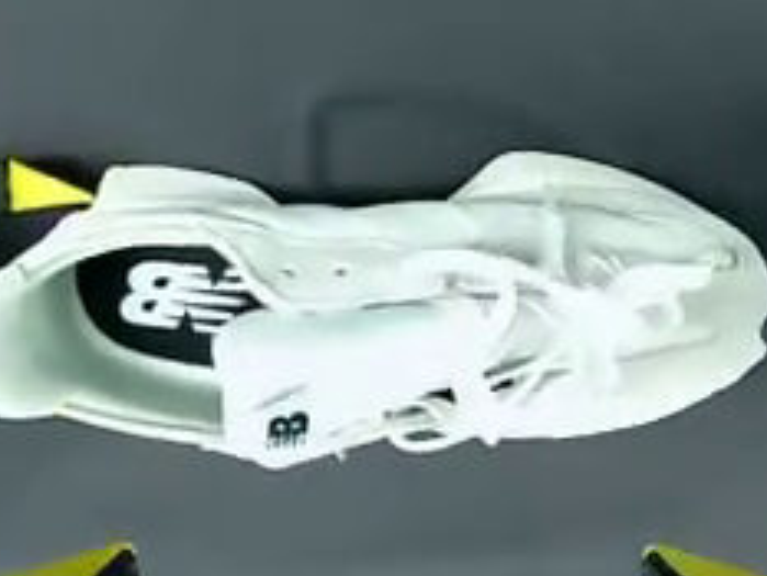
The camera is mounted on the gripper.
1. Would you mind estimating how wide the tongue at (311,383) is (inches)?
Roughly 1.4 inches.
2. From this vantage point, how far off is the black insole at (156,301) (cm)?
About 24.5 centimetres from the camera.
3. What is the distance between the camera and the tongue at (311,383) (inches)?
It's about 6.7 inches away.
